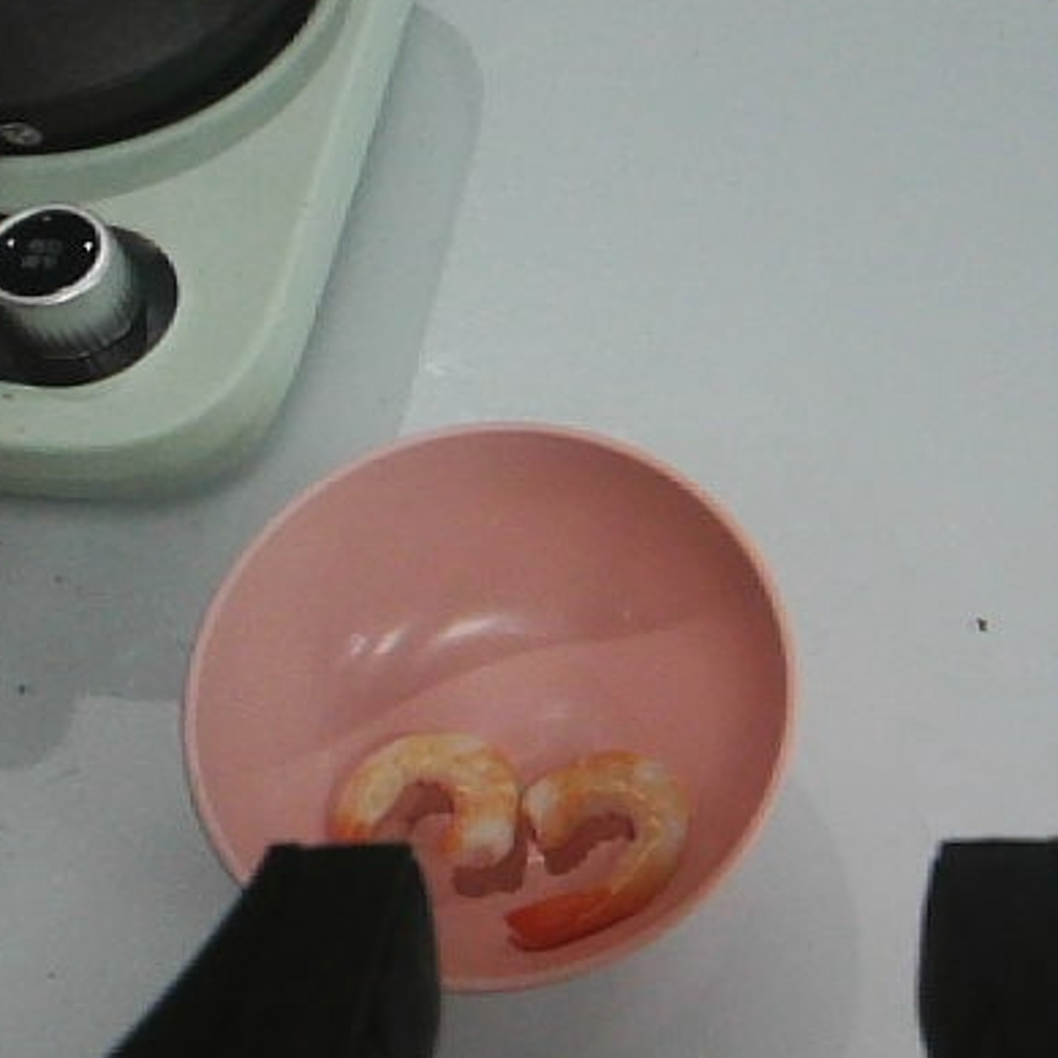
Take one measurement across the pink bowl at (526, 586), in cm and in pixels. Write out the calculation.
Real size ≈ 13.2 cm
Opposite edges: (239, 561), (753, 828)
Size in the image = √((753 - 239)² + (828 - 561)²) = 579 px
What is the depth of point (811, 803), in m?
0.346
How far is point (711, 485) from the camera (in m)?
0.389
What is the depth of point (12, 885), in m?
0.337
